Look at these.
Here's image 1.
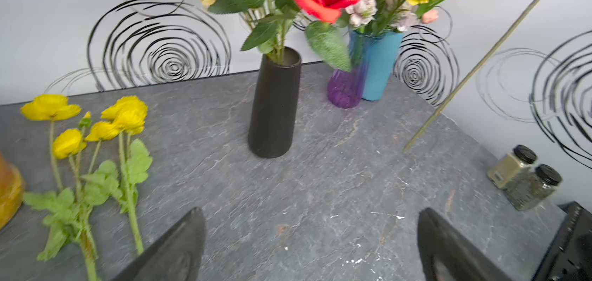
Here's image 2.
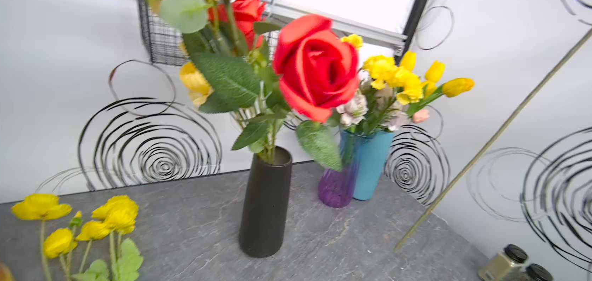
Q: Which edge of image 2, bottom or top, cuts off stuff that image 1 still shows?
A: bottom
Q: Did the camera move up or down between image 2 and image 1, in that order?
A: down
